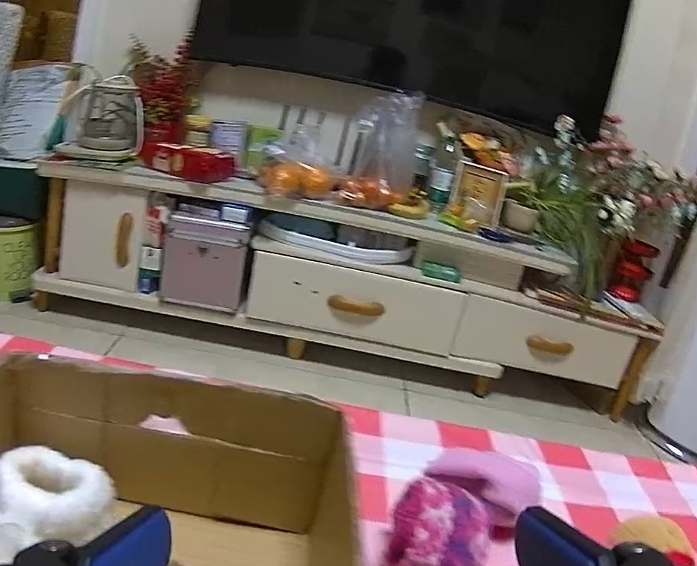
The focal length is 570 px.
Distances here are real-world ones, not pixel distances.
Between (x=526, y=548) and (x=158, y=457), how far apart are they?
253mm

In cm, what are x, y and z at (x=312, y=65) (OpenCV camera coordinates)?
(-9.5, -59.2, 145.3)

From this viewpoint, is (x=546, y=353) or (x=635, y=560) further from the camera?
(x=546, y=353)

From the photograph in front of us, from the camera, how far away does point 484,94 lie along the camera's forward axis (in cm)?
146.4

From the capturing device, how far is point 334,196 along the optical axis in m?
1.341

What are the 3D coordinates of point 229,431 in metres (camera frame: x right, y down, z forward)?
(-0.068, 0.083, 0.309)

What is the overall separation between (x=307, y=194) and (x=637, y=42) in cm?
109.0

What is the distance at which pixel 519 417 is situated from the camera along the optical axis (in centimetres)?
140.1

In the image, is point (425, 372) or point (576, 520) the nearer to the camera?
point (576, 520)

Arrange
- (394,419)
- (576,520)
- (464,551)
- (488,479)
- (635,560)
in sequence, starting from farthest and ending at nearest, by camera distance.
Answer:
1. (394,419)
2. (576,520)
3. (488,479)
4. (464,551)
5. (635,560)

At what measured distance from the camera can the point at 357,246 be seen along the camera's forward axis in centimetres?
139.5

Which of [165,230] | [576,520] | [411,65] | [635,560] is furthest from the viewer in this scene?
[411,65]

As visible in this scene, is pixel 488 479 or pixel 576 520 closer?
pixel 488 479

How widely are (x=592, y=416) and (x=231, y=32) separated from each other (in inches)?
57.75

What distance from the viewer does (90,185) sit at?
1.307 m

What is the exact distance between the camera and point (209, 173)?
1.294m

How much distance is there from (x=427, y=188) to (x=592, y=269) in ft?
1.590

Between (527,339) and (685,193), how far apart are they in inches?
25.44

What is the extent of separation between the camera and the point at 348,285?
1.357 metres

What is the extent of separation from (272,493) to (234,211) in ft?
3.525

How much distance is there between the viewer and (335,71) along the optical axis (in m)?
1.459

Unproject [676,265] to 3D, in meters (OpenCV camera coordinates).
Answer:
(1.012, -0.090, 1.551)

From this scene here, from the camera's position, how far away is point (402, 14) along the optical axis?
1400mm
